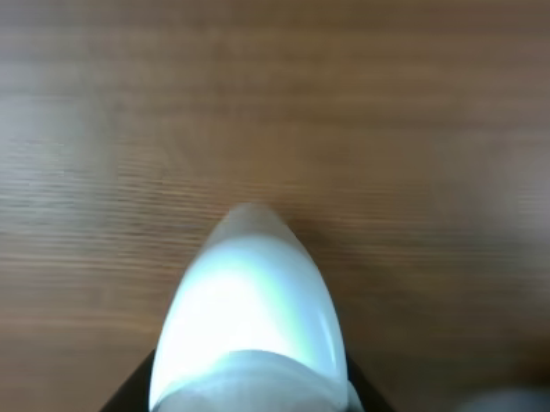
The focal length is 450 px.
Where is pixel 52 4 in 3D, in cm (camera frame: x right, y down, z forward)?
(-9.5, -8.6, 18.7)

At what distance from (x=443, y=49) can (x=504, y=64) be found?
0.03 m

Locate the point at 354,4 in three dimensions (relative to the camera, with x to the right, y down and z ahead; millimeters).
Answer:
(35, -90, 203)

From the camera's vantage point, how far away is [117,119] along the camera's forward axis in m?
0.19

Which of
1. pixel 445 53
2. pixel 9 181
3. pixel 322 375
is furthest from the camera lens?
pixel 445 53

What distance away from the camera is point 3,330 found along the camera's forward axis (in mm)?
188

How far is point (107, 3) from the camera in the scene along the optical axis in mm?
190

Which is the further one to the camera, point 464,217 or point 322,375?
point 464,217

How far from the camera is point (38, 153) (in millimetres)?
188

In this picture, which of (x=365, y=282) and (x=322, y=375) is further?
(x=365, y=282)

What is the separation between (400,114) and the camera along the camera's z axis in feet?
0.68

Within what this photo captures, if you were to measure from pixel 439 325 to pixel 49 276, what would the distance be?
178mm

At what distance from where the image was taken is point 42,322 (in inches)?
7.49

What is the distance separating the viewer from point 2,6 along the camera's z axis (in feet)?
0.60

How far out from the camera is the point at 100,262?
0.19m

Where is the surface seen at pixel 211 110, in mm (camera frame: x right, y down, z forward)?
(-28, -42, 197)

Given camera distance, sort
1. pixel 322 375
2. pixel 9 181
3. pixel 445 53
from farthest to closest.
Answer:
pixel 445 53, pixel 9 181, pixel 322 375

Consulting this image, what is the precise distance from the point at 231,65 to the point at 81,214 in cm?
9.2

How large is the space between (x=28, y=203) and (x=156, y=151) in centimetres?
5.9

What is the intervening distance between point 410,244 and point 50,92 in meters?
0.17

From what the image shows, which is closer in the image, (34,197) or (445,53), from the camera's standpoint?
(34,197)

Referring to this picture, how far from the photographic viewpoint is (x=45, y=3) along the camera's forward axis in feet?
0.61

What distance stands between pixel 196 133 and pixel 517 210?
0.503 feet
